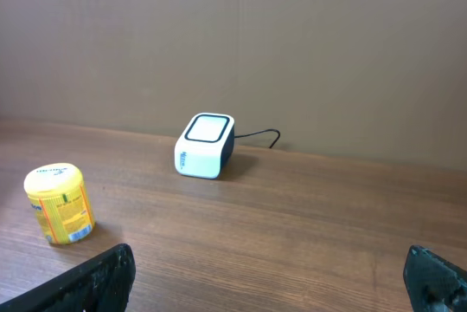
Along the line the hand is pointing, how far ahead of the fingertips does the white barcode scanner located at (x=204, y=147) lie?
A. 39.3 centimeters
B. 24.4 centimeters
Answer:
A
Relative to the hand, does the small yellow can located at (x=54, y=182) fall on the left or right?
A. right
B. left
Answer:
B
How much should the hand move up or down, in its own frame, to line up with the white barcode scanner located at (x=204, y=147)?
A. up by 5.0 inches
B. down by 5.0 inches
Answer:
B
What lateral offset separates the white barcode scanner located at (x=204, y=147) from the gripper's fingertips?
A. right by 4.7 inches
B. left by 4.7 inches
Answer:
B
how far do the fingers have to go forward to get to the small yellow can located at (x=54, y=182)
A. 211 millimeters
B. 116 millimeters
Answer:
A
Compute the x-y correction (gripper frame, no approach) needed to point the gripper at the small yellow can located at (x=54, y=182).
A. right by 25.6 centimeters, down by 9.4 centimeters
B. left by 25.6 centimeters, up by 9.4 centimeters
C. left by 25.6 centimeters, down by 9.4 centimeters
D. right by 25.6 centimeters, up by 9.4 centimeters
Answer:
C
